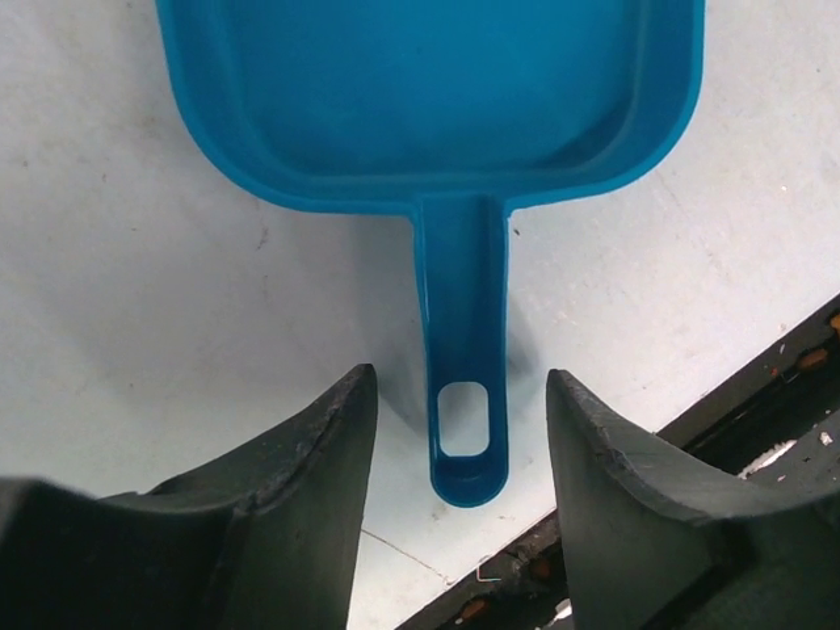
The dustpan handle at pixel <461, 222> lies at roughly 13.3cm from the camera.
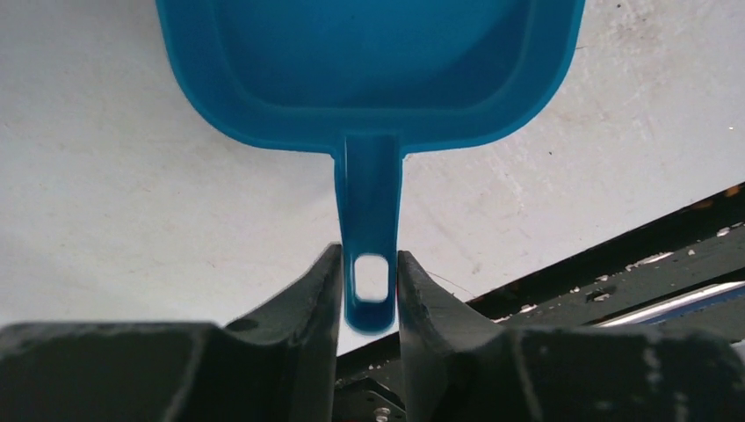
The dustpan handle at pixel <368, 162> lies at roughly 12.3cm from the camera.
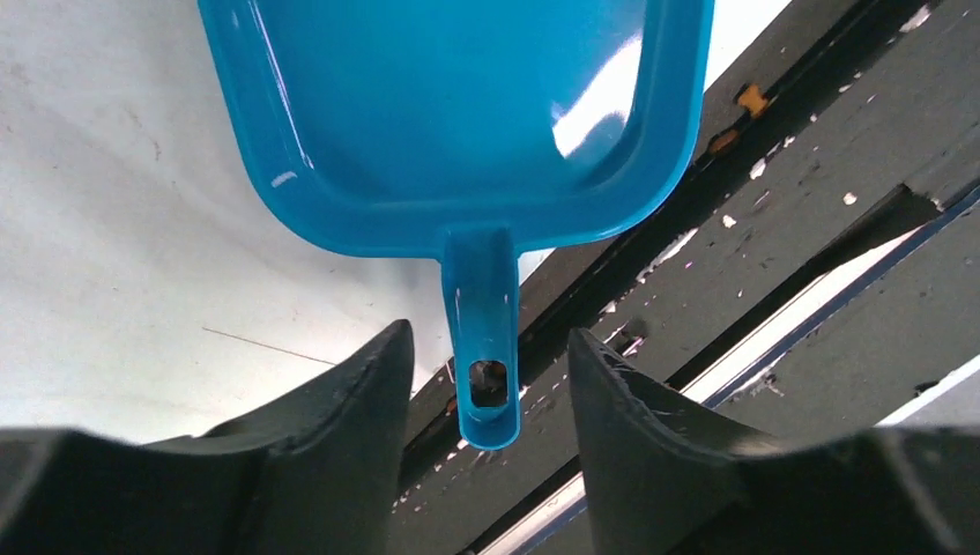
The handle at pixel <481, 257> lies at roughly 14.0cm from the camera.
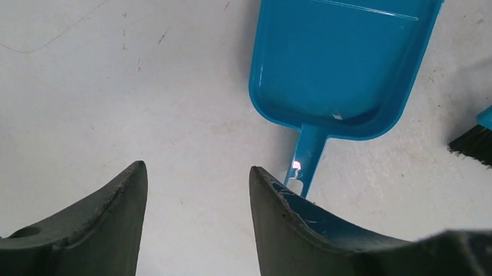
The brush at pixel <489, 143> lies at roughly 24.7cm from the camera.
